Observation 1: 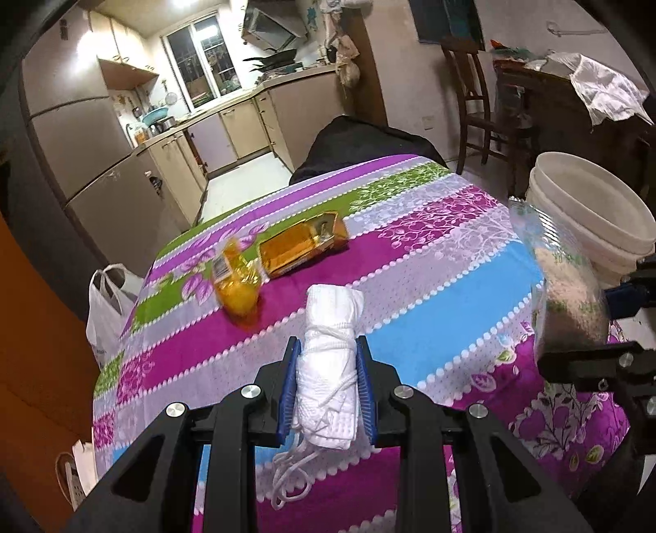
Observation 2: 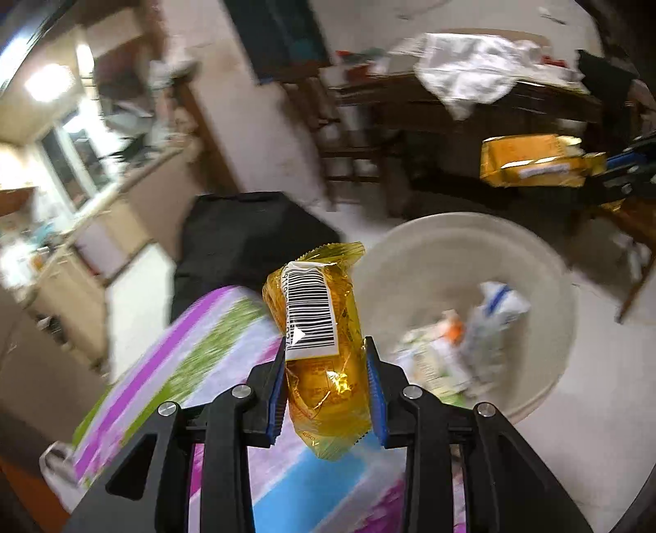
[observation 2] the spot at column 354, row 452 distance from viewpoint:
18.6 centimetres
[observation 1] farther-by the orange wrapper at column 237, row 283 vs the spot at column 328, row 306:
11.4 centimetres
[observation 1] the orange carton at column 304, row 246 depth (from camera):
28.4 centimetres
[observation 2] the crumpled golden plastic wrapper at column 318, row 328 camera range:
9.8 centimetres
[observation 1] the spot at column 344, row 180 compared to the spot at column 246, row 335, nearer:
The spot at column 246, row 335
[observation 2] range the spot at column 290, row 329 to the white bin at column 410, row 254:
24.1 centimetres
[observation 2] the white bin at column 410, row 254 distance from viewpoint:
30.0 centimetres
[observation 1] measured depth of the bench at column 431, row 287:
22.4 centimetres
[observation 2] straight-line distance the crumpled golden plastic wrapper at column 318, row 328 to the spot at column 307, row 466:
17.8 centimetres
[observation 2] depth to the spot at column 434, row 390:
30.1 centimetres
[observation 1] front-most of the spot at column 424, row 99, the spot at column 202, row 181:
The spot at column 424, row 99
